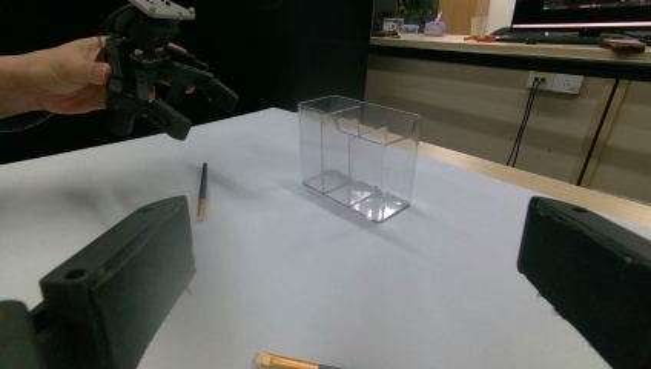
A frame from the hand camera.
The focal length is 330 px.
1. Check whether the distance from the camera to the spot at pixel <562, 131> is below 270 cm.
yes
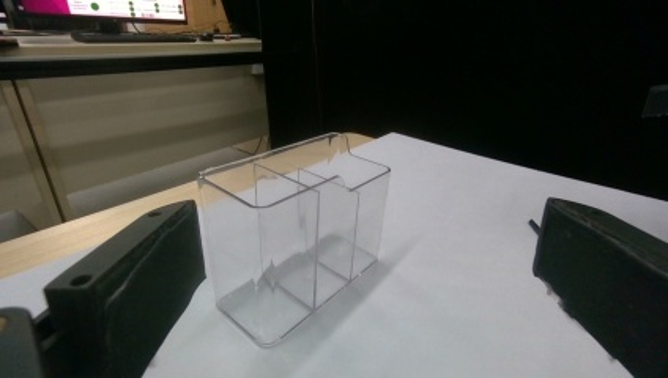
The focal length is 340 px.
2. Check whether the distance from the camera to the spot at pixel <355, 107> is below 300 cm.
yes
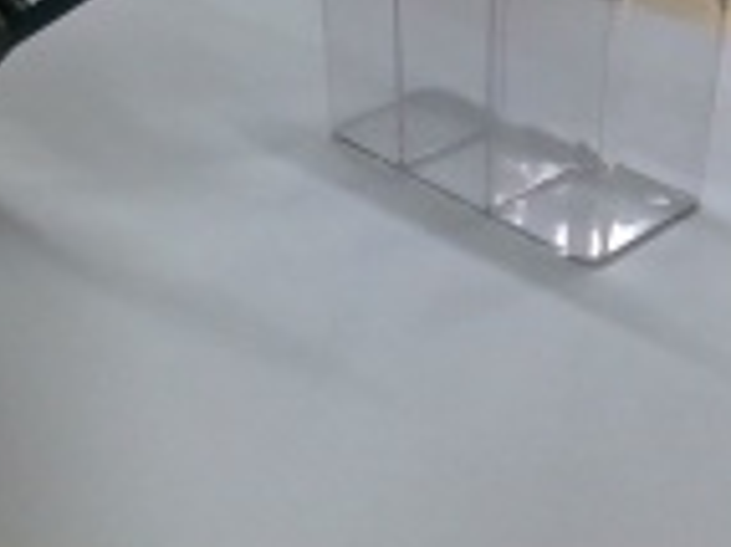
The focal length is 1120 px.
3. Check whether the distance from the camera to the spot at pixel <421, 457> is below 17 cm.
no
